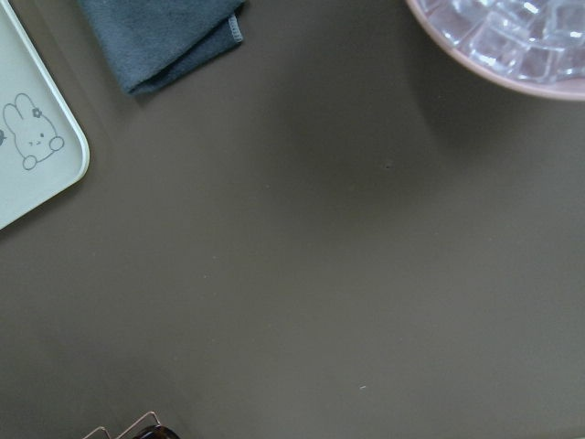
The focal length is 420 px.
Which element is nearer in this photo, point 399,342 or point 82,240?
point 399,342

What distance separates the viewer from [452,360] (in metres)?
0.360

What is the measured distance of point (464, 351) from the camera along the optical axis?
355 millimetres

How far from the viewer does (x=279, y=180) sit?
1.173ft

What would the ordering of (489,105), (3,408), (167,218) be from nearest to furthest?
1. (489,105)
2. (167,218)
3. (3,408)

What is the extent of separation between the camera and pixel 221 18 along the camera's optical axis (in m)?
0.324

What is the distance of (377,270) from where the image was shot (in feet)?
1.168

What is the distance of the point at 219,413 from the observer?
17.50 inches

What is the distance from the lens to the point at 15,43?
0.387 m

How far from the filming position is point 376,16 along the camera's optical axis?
0.305 metres

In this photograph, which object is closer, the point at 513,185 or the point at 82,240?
the point at 513,185

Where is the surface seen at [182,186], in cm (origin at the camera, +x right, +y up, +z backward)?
(-10.1, 2.9, -38.3)

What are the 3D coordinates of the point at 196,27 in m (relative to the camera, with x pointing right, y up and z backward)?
(-0.076, 0.149, -0.330)

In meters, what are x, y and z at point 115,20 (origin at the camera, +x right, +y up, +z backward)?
(-0.145, 0.161, -0.344)

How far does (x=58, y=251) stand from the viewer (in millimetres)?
442

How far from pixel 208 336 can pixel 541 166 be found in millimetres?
326

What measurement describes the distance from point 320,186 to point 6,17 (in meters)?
0.325

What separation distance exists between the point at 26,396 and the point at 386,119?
536 millimetres

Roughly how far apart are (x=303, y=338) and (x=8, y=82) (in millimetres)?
369

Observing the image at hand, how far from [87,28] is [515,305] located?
426mm

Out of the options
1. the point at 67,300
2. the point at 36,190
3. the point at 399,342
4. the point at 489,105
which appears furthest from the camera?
the point at 67,300

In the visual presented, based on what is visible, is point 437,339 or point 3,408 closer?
point 437,339

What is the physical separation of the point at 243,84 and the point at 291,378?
274 millimetres
